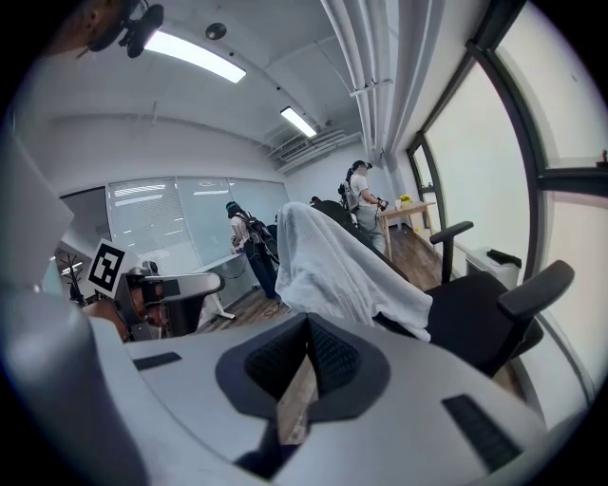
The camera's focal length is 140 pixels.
Please tell me the depth of point (402, 230) as seen from the camera.
=> 3.28 m
Which of the garment @ (332, 266) and point (182, 219) is at the greater distance from the camera?
=> Point (182, 219)
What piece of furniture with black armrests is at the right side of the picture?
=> An office chair
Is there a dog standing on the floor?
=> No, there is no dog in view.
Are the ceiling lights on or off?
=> On
